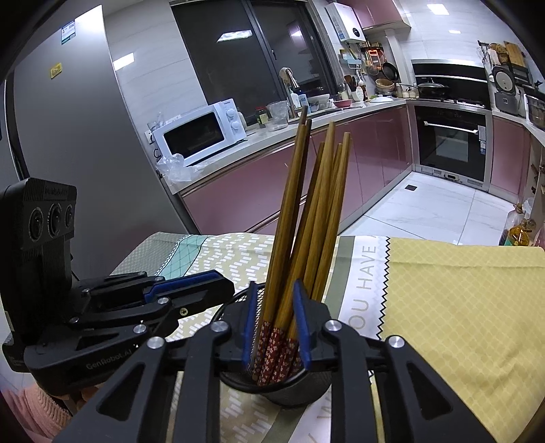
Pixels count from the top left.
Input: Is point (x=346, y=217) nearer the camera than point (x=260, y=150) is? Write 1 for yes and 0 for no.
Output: 0
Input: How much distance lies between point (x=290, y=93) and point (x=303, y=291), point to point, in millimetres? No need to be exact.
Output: 1699 mm.
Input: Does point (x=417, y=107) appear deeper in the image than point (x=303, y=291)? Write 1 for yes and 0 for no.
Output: 1
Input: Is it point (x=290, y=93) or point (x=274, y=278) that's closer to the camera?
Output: Point (x=274, y=278).
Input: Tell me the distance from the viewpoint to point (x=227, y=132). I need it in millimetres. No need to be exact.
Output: 959 mm.
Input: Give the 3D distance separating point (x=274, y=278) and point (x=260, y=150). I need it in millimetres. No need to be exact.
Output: 860 mm.
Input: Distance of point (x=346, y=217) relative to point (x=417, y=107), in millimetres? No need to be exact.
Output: 1385 mm.
